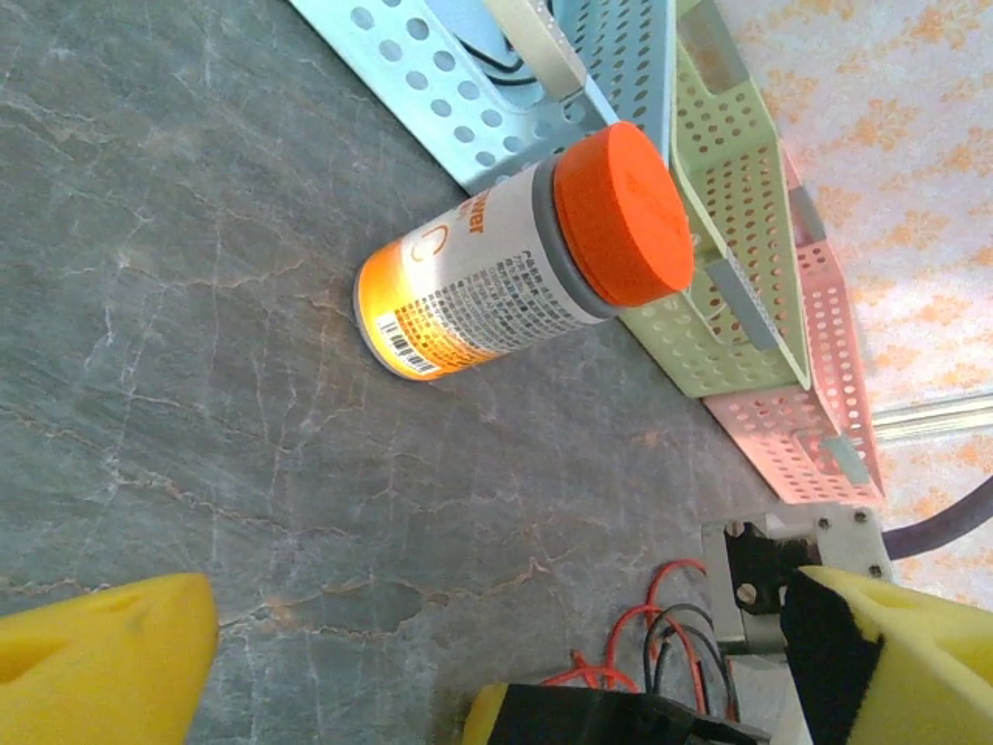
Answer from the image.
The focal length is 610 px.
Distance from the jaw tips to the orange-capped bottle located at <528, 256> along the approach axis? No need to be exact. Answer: Around 0.10 metres.
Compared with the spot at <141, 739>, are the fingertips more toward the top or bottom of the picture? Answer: Top.
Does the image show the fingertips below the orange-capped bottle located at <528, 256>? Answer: Yes.
